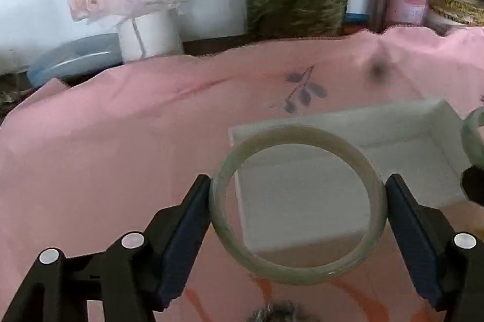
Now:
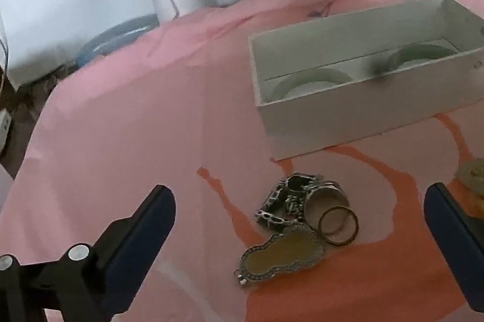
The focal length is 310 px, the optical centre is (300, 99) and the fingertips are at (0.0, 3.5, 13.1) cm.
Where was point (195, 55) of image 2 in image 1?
[162, 113]
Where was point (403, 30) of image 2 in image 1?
[390, 128]
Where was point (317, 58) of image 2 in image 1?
[297, 151]
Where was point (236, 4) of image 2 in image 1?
[211, 56]
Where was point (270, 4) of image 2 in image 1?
[249, 67]
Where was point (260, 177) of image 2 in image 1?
[240, 296]
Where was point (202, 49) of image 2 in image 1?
[170, 105]
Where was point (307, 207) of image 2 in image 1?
out of view
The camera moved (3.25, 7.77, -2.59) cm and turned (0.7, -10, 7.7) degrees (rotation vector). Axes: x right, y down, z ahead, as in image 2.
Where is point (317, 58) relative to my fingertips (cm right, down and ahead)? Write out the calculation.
In image 1: (297, 151)
Lens distortion: small
Without the rotation = (297, 151) rotated by (-0.7, 10, -7.7) degrees = (359, 152)
Shift in y = 152 - 58 = 94 px
Pixels from centre = 152 - 99 = 53 px
Depth = (focal length * move down - pixels from centre * move ahead) / shift = (310 * 7.77 - 53 * (-2.59)) / 94 = (2408.7 - (-137.27)) / 94 = 2545.97 / 94 = 27.1 cm
Right of the camera = (x - centre x) * depth / focal length = (317 - 300) * 27.1 / 310 = 1.5 cm
Down from the camera = (y - centre y) * depth / focal length = (58 - 99) * 27.1 / 310 = -3.6 cm
From the fingertips = (right, down, depth) - fingertips = (1.5, -3.6, 27.1) - (0.0, 3.5, 13.1) = (1.5, -7.1, 14.0) cm
Between the fingers? no
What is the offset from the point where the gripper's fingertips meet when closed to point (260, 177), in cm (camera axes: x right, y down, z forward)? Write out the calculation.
In image 1: (240, 296)
Lens distortion: too large to triangulate
Depth ~ 19.2 cm
Right of the camera ~ -2.5 cm
Down from the camera ~ 5.0 cm
From the fingertips = (right, down, depth) - fingertips = (-2.5, 5.0, 19.2) - (0.0, 3.5, 13.1) = (-2.5, 1.5, 6.1) cm
Between the fingers? no
